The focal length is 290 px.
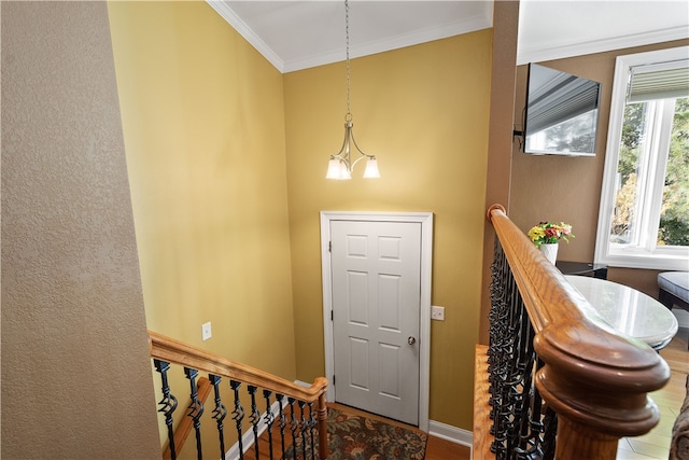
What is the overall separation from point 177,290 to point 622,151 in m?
4.17

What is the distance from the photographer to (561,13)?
2295mm

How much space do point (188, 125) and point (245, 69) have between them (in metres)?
0.84

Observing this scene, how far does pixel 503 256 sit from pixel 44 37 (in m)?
1.61

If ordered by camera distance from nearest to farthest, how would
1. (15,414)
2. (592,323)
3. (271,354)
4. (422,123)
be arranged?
(592,323) < (15,414) < (422,123) < (271,354)

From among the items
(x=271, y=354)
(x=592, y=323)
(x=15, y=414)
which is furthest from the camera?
(x=271, y=354)

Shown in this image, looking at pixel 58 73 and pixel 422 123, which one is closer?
pixel 58 73

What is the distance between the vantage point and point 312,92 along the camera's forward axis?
2.84 metres

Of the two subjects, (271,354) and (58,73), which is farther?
(271,354)

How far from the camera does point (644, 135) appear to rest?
112 inches

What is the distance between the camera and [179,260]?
196 centimetres

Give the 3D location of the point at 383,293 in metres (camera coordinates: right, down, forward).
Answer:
(0.38, 0.62, 2.83)

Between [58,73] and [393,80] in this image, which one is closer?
[58,73]

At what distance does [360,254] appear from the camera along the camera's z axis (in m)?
2.87

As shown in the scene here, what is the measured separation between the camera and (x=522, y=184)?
298cm

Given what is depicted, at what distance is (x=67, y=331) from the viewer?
0.60m

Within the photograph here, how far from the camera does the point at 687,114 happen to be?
9.02 feet

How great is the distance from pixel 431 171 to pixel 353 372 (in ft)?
7.19

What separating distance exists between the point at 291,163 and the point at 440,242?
1702 millimetres

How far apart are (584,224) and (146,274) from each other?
12.3ft

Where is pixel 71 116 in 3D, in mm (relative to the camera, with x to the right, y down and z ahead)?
(-566, -235, 600)

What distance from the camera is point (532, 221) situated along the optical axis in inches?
118

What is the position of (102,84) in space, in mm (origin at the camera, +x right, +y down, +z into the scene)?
(-547, -329, 655)
